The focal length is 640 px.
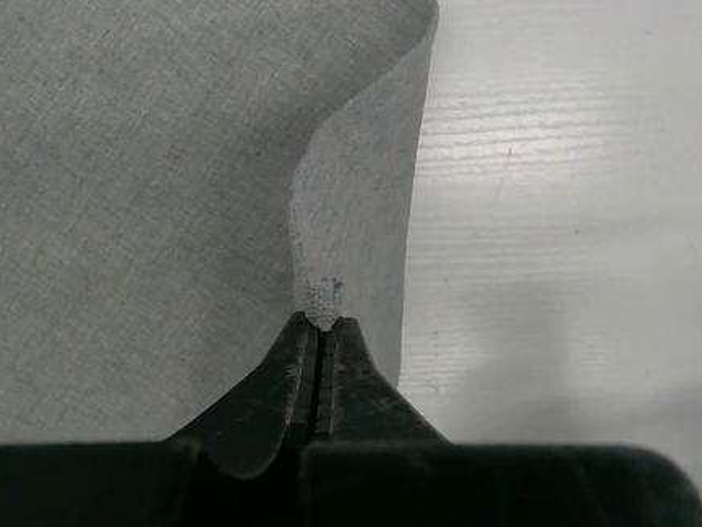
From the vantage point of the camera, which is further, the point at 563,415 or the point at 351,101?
the point at 563,415

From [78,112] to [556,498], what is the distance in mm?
276

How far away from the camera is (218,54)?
271 mm

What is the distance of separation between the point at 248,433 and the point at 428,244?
225 mm

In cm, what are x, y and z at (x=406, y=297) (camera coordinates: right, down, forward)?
(2.6, 1.6, 29.9)

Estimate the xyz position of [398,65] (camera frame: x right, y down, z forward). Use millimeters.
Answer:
(20, -86, 276)

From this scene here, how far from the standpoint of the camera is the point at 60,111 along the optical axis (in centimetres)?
26.5

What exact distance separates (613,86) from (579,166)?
4.1 cm

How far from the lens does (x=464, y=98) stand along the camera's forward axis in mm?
289

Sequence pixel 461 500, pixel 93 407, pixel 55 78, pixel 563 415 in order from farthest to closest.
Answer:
pixel 563 415 > pixel 93 407 > pixel 55 78 > pixel 461 500

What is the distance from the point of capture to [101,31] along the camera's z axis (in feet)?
0.86

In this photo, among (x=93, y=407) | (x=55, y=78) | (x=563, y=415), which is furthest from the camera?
(x=563, y=415)

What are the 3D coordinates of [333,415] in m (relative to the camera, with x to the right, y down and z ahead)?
(-0.002, 0.021, 0.086)

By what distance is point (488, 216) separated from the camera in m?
0.30

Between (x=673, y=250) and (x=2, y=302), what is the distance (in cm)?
31.7

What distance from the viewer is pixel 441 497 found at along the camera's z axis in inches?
1.28

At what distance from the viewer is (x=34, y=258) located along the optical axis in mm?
272

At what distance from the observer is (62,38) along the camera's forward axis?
0.26 m

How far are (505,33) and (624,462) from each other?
284mm

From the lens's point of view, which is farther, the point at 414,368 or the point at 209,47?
the point at 414,368

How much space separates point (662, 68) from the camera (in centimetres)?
30.1

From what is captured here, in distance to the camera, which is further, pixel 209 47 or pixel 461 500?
pixel 209 47

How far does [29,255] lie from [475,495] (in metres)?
0.28
